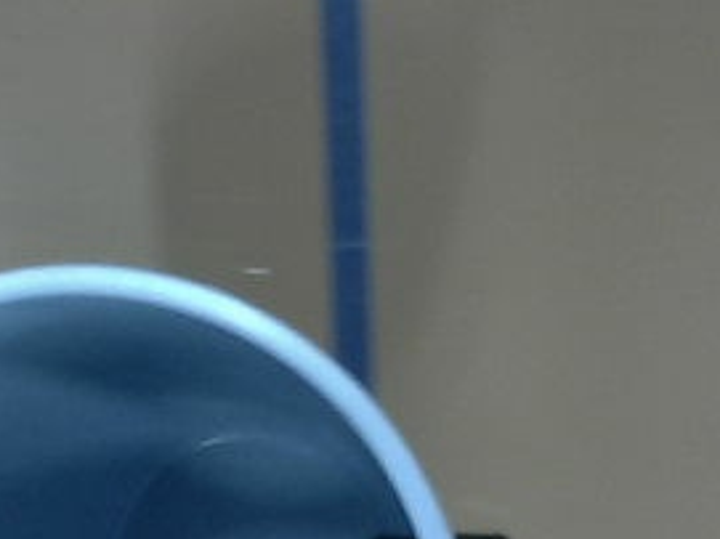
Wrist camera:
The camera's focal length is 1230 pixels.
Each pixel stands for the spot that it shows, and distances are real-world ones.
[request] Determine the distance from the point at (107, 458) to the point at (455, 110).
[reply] I'd say 120 mm.
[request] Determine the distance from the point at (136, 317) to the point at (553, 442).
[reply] I'd say 169 mm.
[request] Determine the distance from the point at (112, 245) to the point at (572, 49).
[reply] I'd say 114 mm.
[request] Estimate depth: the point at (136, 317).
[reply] Roughly 150 mm from the viewpoint.
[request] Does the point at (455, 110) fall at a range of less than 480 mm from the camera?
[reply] Yes
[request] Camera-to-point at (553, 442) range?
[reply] Approximately 297 mm.
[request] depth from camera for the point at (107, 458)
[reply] It's roughly 209 mm from the lens.
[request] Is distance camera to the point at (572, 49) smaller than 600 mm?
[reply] Yes
